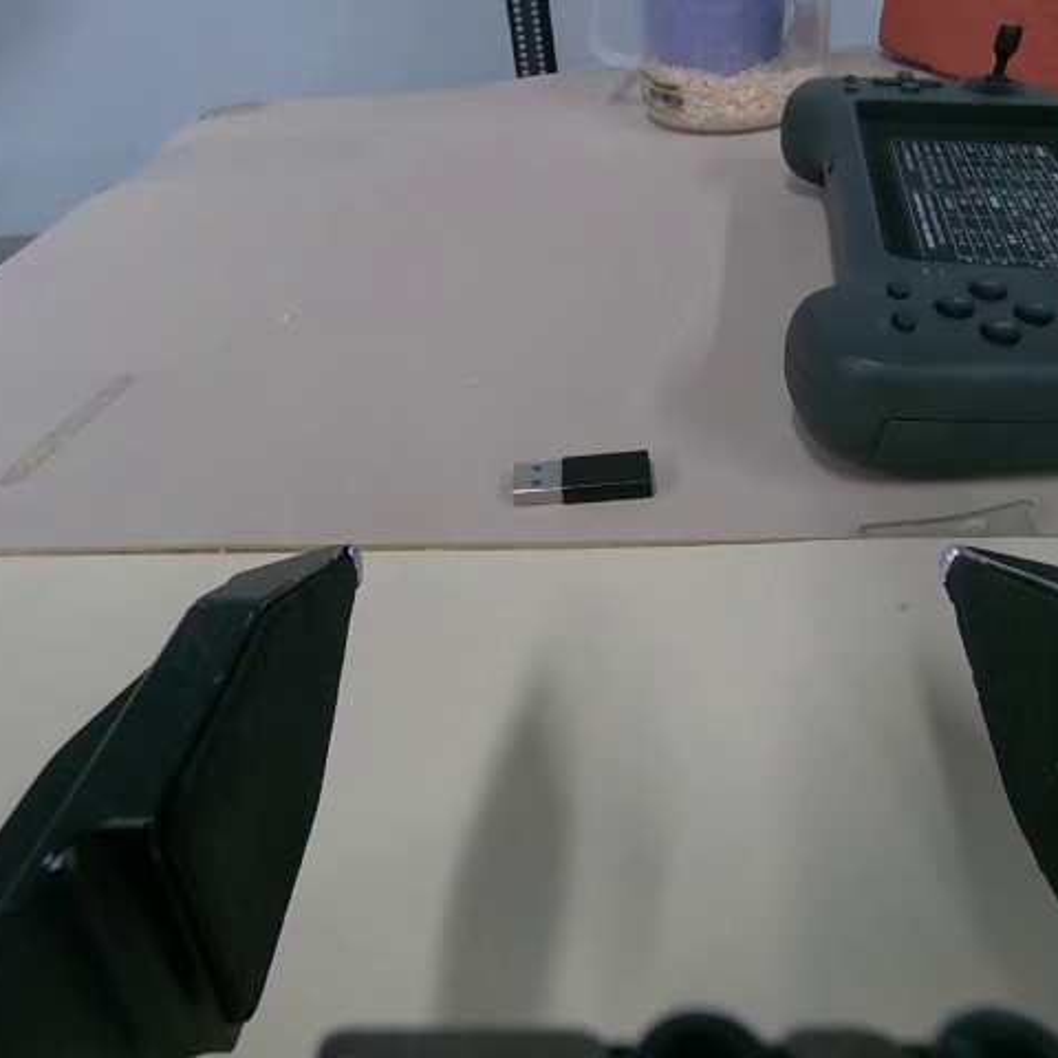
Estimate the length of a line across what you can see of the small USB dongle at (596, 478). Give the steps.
Physical size ≈ 3.5 cm
Opposite edges: (509, 486), (654, 473)
Size in the image = √((654 − 509)² + (486 − 473)²) = 146 px
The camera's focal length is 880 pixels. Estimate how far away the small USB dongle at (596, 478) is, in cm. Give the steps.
Distance = focal length × physical size / size in the image = 880 × 3.5 / 146 = 21.1 cm
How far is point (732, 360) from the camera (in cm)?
24.7
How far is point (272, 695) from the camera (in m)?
0.075
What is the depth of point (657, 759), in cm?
14.9
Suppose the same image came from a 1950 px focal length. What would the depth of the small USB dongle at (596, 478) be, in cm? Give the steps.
Distance = focal length × physical size / size in the image = 1950 × 3.5 / 146 = 46.7 cm
